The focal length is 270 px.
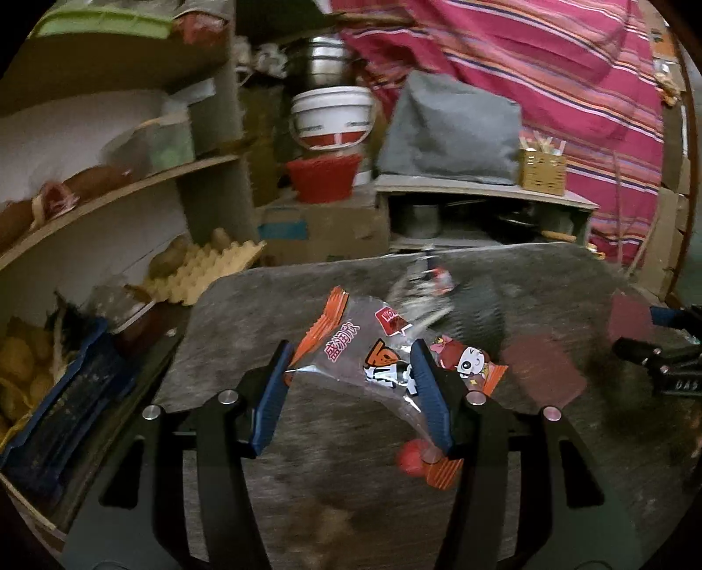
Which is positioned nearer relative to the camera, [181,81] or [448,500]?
[448,500]

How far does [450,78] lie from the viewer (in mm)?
803

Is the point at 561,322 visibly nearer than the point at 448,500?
No

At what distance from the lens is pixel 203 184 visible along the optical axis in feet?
2.22

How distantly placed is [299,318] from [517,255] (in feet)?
1.24

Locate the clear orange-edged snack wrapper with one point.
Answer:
[373, 350]

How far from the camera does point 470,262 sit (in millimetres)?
402

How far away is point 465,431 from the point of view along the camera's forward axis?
0.06 meters

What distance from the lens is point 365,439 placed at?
0.18 meters

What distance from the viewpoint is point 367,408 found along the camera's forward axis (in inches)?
8.27

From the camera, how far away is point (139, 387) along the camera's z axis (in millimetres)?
330

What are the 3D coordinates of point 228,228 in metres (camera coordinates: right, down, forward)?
(-0.361, -0.152, 0.729)

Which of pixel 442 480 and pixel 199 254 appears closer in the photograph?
pixel 442 480

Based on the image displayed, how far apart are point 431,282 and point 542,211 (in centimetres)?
87.9

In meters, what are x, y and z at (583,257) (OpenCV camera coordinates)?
(0.452, -0.044, 0.383)

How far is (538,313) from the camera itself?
284 millimetres

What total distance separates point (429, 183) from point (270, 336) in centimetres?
66.3

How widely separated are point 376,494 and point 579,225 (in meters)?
0.99
